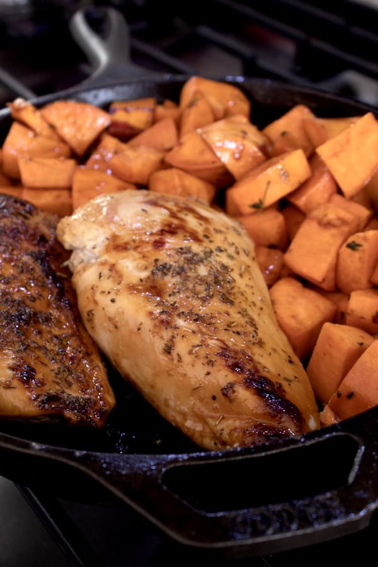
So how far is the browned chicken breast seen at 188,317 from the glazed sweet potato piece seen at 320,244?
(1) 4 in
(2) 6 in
1
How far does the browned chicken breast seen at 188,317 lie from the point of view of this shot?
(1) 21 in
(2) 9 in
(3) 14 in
3
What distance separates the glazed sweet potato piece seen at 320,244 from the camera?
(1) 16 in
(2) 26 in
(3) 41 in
1
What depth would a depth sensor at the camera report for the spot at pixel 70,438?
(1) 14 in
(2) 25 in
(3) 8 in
1
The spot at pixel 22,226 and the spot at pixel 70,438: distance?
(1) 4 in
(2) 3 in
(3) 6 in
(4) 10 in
1
